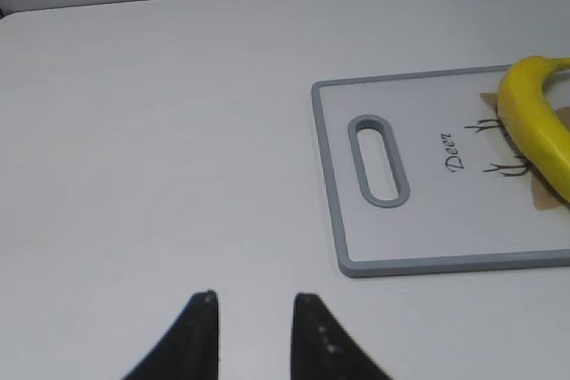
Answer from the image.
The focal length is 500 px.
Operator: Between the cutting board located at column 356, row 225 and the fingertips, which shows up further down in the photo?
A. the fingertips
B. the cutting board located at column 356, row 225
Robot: A. the fingertips
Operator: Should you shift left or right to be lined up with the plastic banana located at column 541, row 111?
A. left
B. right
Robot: B. right
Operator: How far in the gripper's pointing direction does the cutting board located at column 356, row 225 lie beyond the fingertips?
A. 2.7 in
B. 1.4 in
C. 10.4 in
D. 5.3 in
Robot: C. 10.4 in
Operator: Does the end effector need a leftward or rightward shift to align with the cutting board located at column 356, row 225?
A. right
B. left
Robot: A. right
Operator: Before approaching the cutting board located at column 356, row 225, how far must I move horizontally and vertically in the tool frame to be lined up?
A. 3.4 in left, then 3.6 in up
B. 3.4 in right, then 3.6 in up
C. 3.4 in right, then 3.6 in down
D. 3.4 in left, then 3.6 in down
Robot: C. 3.4 in right, then 3.6 in down
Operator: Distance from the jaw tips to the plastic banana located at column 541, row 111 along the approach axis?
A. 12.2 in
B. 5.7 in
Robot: A. 12.2 in
